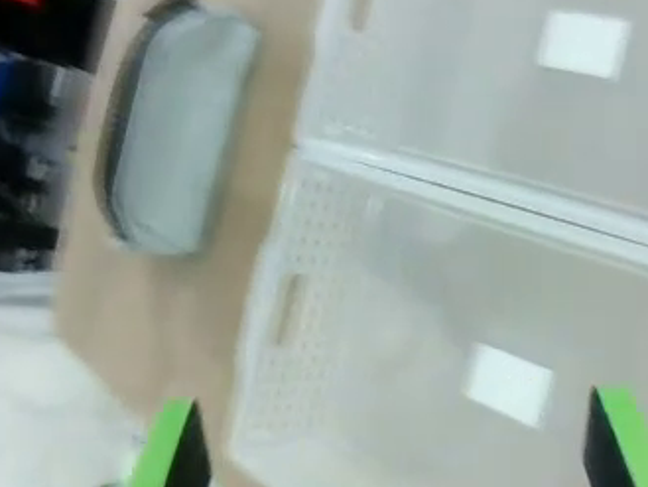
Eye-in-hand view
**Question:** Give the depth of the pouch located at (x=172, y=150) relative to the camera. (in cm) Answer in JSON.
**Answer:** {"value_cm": 58.4}

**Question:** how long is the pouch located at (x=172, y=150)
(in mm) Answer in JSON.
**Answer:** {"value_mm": 210}

